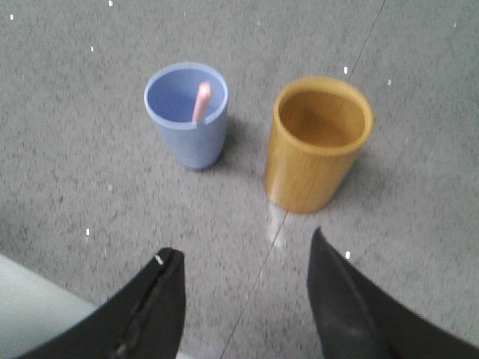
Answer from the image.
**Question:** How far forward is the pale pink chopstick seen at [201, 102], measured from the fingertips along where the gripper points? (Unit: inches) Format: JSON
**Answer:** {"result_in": 6.0}

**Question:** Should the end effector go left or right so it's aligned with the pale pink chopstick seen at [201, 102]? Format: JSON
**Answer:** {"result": "left"}

